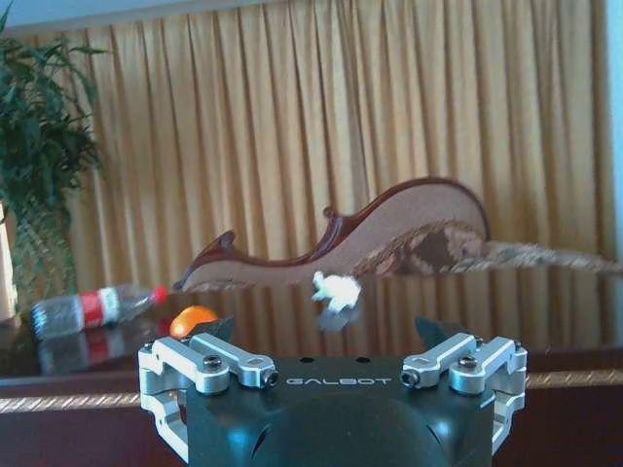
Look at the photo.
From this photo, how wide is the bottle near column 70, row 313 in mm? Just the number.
59
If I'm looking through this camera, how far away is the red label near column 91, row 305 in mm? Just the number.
634
